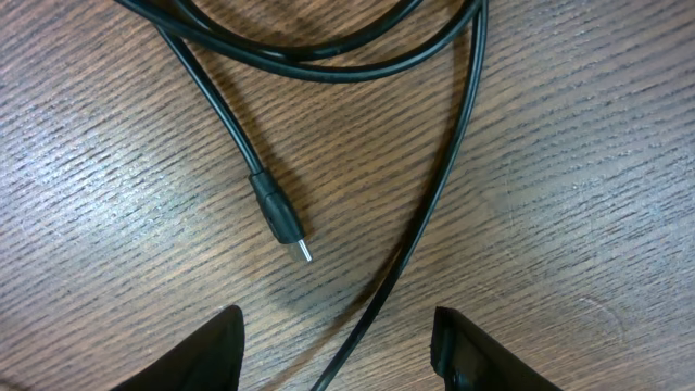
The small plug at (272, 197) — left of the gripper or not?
Yes
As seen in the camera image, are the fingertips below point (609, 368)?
No
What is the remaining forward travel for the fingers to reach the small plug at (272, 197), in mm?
16
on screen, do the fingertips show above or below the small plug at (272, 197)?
Below
